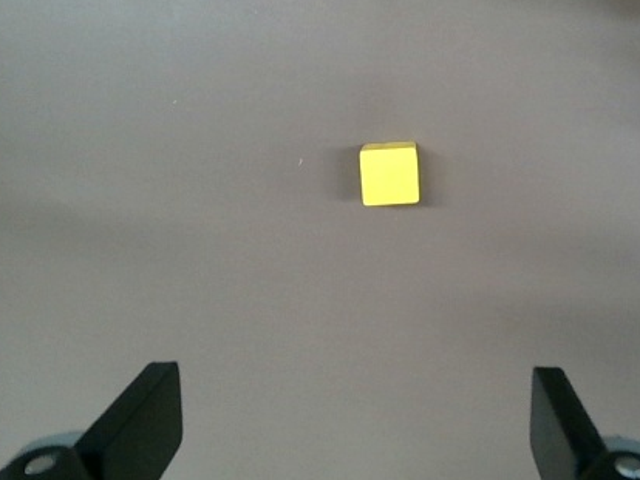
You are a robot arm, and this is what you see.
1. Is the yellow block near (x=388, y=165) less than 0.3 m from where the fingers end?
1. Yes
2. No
2.
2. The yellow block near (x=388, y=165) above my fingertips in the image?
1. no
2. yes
2.
